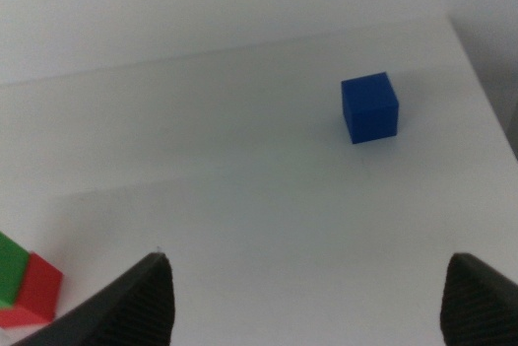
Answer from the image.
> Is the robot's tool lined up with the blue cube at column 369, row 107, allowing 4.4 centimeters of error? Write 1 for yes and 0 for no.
0
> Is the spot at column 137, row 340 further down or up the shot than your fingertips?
down
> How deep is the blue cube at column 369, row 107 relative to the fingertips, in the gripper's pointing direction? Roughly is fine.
36 centimeters
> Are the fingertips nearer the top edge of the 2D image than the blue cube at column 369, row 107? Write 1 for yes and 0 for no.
0
